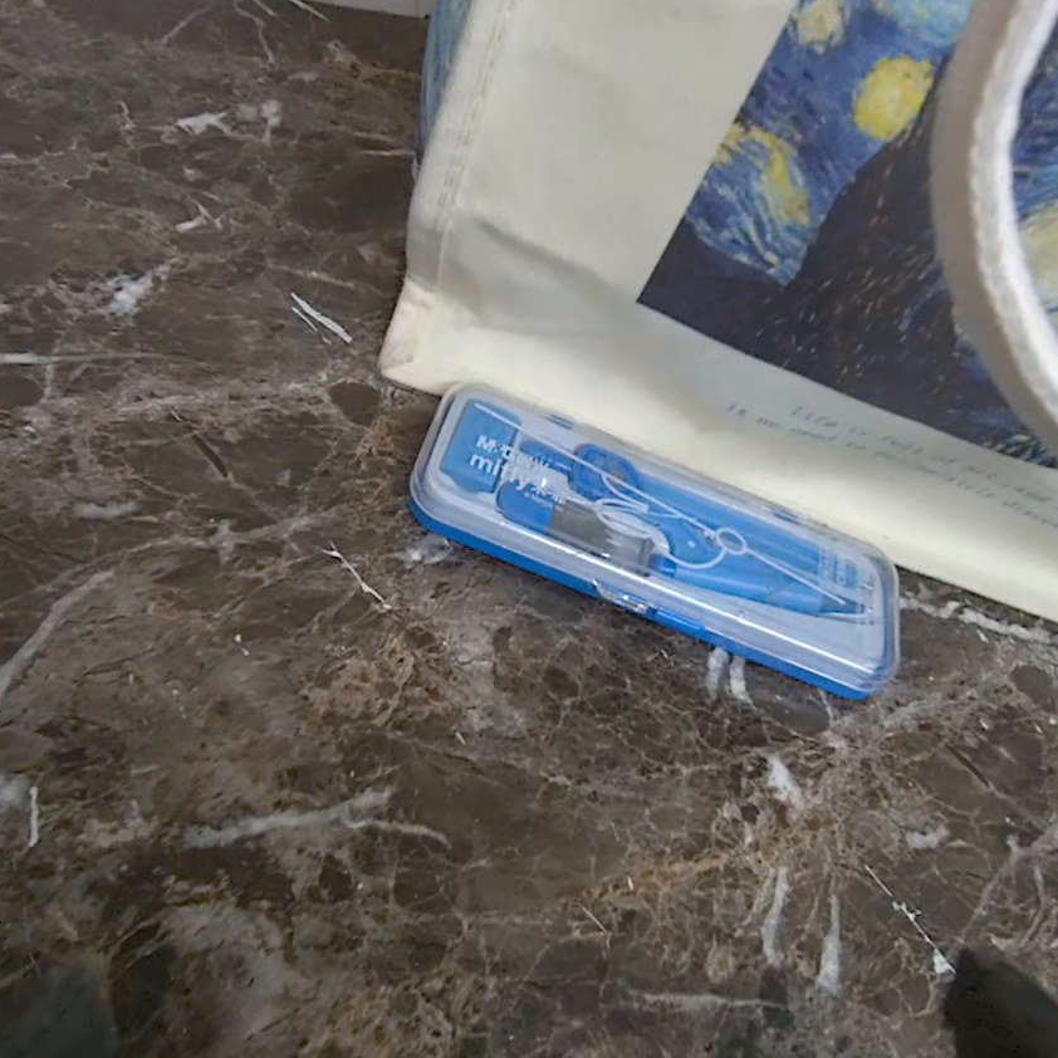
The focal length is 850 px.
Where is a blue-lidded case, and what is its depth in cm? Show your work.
Pixel: (529, 485)
Edges: (425, 444), (898, 640)
Apparent span = √((898 - 425)² + (640 - 444)²) = 512 px
Real span ≈ 15.7 cm
Depth = focal length · real span / apparent span = 850 · 15.7 / 512 = 26.1 cm
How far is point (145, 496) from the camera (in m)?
0.233
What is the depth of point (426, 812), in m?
0.209
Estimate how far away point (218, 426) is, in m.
0.251
